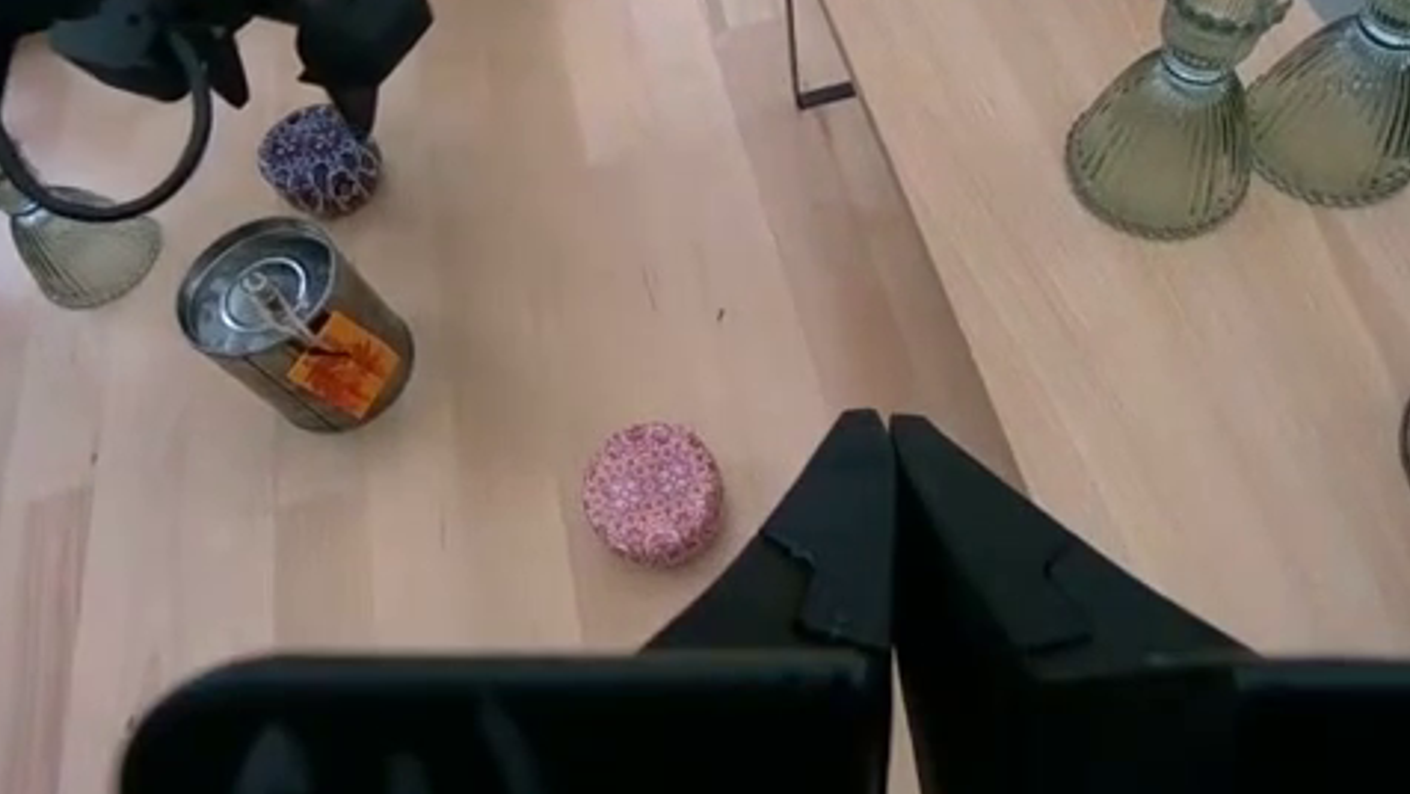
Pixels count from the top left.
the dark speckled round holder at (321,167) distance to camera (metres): 0.544
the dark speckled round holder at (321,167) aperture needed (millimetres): 68
